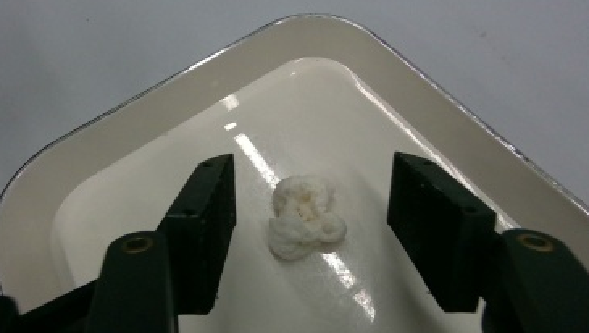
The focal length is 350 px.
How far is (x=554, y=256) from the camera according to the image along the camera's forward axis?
0.06m

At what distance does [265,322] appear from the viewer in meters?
0.11

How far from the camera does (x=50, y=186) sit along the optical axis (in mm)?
123

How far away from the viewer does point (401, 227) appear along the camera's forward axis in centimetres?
9.2

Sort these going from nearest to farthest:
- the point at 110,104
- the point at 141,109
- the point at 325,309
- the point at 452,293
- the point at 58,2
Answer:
the point at 452,293 → the point at 325,309 → the point at 141,109 → the point at 110,104 → the point at 58,2

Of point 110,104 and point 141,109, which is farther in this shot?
point 110,104

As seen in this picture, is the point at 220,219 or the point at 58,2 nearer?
the point at 220,219

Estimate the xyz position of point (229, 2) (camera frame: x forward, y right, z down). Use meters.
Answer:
(0.179, -0.034, -0.086)

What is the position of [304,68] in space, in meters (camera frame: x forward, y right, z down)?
(0.153, 0.004, -0.043)

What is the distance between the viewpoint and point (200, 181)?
8.1 centimetres

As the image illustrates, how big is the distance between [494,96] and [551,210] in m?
0.06

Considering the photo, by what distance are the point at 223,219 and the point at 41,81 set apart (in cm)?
13.7

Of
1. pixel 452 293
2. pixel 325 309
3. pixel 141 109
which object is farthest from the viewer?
pixel 141 109

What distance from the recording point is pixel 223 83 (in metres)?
0.14

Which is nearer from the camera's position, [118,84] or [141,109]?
[141,109]

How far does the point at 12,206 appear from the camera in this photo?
11.3 cm

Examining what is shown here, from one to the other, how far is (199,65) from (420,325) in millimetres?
117

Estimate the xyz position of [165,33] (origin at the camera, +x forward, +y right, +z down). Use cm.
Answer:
(17.1, -6.5, -6.7)

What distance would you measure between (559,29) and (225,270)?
0.578 feet

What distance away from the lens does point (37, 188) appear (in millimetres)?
120

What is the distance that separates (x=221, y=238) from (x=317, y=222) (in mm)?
35

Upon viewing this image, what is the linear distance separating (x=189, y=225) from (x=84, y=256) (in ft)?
0.26

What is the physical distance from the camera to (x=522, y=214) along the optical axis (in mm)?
115
